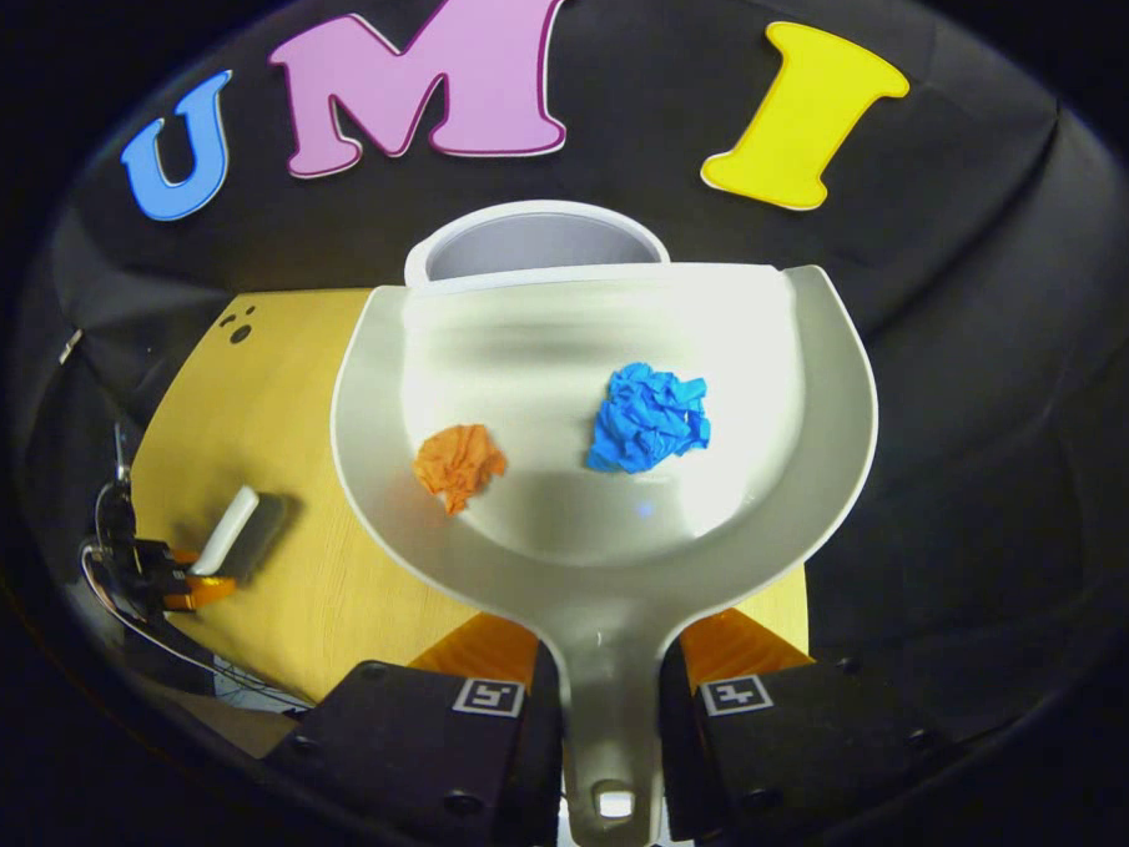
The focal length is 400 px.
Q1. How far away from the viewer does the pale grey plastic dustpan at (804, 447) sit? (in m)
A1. around 0.151 metres

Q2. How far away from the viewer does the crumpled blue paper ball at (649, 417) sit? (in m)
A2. around 0.162 metres

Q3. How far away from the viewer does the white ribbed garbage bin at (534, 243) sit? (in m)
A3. around 0.384 metres

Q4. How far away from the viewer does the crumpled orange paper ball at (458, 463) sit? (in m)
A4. around 0.165 metres

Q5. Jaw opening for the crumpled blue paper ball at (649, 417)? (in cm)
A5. around 4.9 centimetres

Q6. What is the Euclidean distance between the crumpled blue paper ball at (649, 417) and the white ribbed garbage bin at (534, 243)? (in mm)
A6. around 314 millimetres

